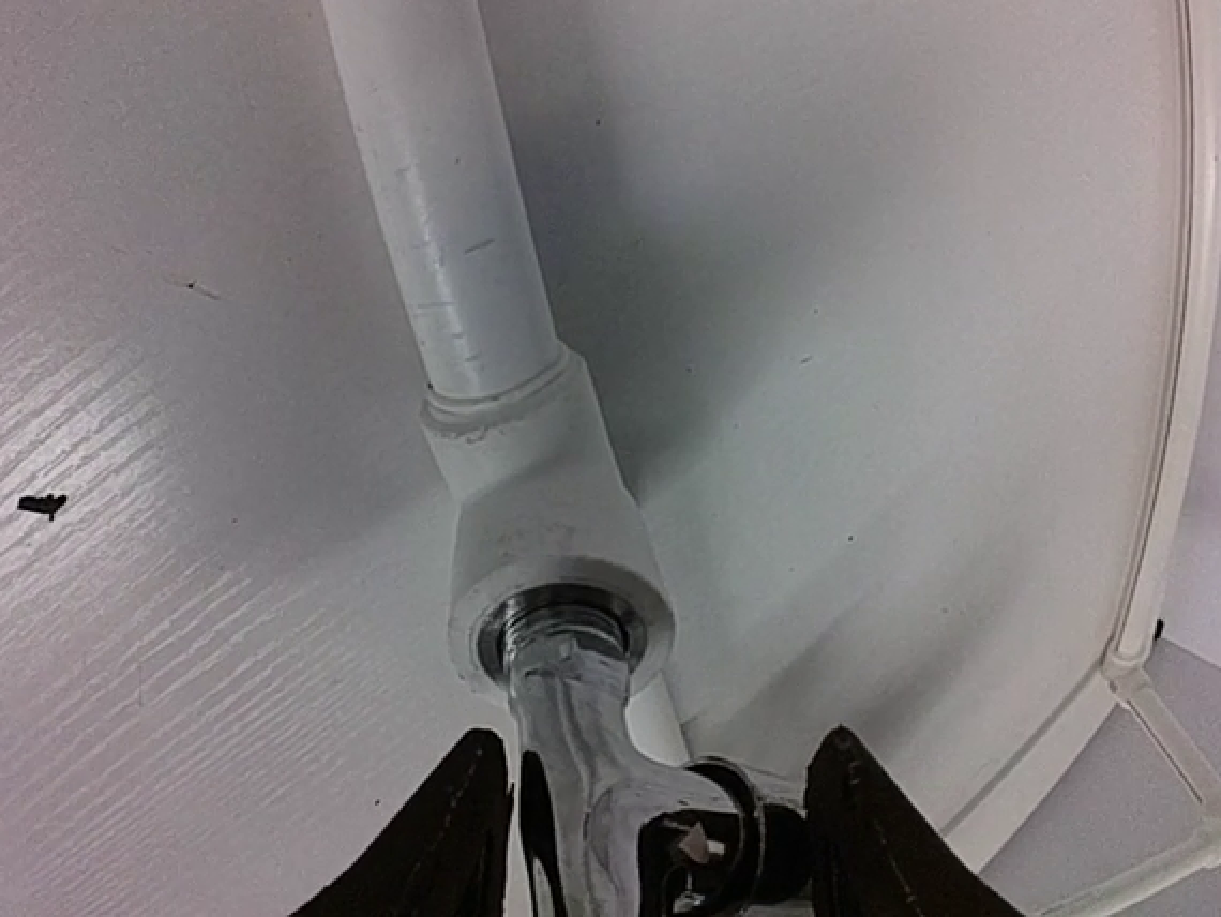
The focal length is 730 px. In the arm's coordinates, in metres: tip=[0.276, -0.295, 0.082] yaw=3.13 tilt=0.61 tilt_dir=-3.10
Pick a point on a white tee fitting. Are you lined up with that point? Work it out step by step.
White tee fitting: pixel (549, 525)
Where the gripper would land if lowered straight down: (669, 758)
Offset right in the picture ≈ 0.004 m
Offset up in the picture ≈ 0.016 m
Picture right, in the arm's axes = (cos(yaw), sin(yaw)) = (cos(3.13), sin(3.13)) = (-1.000, 0.012)
Picture up, in the arm's axes = (-sin(yaw), cos(yaw)) = (-0.012, -1.000)
Move = offset right × picture right + offset up × picture up = 0.004 × (-1.000, 0.012) + 0.016 × (-0.012, -1.000) = (-0.004, -0.016) m
Goal = tip + move = (0.276, -0.295) + (-0.004, -0.016) = (0.272, -0.311) m
Length of the move = √((-0.004)² + (-0.016)²) = 0.016 m
Lined up (within 0.02 m)? 0.016 < 0.02, so yes
